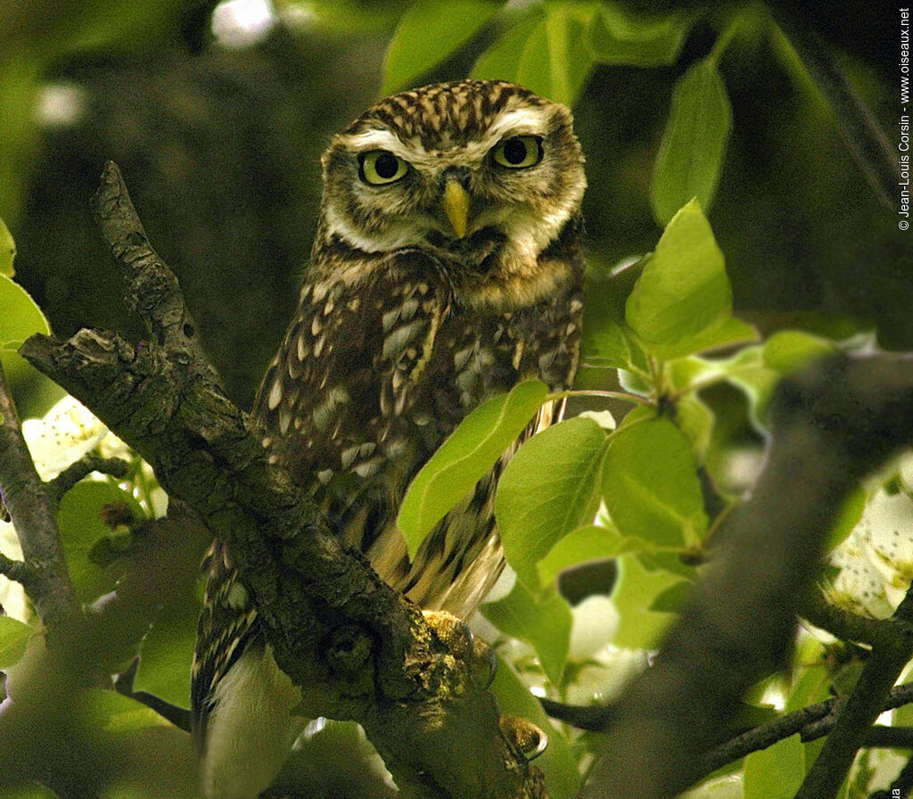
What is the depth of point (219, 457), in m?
3.794
